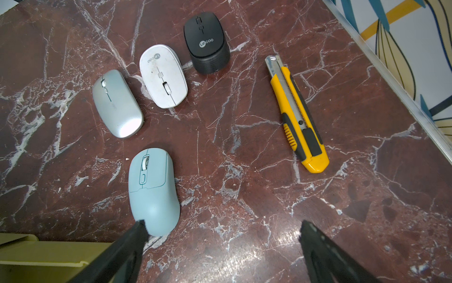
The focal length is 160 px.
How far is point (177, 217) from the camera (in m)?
0.214
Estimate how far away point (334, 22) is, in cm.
23.4
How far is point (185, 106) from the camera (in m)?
0.247
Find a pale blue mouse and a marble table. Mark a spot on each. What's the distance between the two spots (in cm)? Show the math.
Pale blue mouse: at (153, 193), depth ≈ 19.7 cm
Marble table: at (244, 147), depth ≈ 22.5 cm
Difference in the image plane ≈ 12.8 cm
Depth difference = 22.5 − 19.7 = 2.8 cm
Distance = √(difference in the image plane² + depth difference²) = √(12.8² + 2.8²) = 13.1 cm
